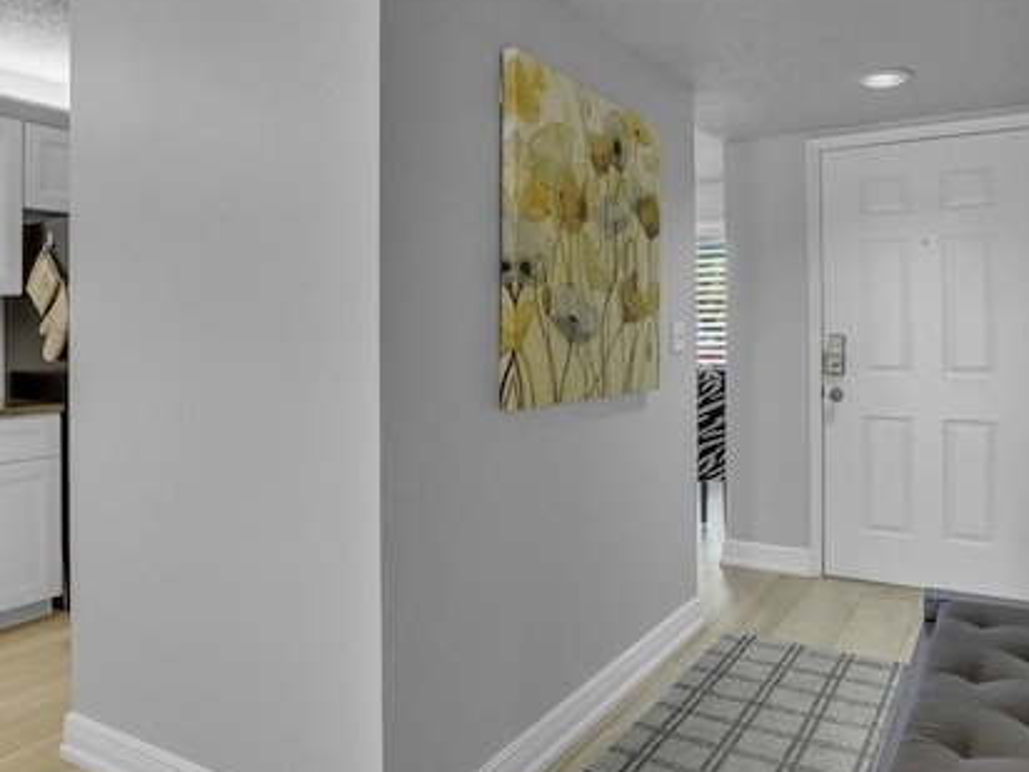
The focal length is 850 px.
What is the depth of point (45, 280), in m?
3.25
